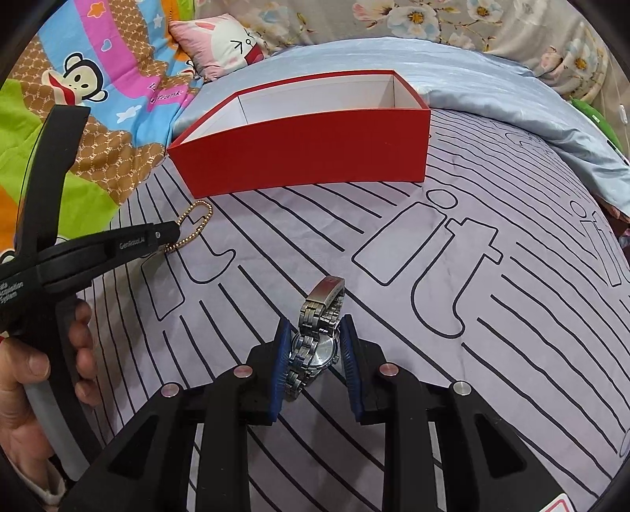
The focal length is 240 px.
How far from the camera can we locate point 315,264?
15.5 centimetres

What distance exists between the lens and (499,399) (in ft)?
0.280

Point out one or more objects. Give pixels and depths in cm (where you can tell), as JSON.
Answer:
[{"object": "gold bracelet", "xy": [195, 225]}, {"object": "silver metal watch", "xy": [319, 335], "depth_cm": 10.9}, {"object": "red box", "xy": [307, 158], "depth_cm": 18.0}]

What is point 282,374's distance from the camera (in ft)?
0.267

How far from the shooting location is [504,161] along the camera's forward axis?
188 mm

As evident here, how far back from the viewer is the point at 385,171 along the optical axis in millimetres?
182

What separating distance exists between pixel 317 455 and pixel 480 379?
3.57 inches

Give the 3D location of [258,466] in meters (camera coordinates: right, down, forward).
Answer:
(-0.030, 0.102, 0.090)

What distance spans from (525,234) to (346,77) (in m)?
0.281

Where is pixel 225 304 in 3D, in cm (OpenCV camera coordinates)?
(-5.9, 2.5, 15.0)

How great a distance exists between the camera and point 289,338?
10.3 cm

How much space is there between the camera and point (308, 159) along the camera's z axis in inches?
7.16

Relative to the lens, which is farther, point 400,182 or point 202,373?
point 400,182

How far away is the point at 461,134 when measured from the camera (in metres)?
0.226

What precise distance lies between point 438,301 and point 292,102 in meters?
0.319

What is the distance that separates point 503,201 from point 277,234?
0.190m

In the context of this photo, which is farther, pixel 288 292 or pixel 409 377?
pixel 288 292

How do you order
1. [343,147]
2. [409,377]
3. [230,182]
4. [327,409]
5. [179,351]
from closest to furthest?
[409,377] → [327,409] → [179,351] → [343,147] → [230,182]
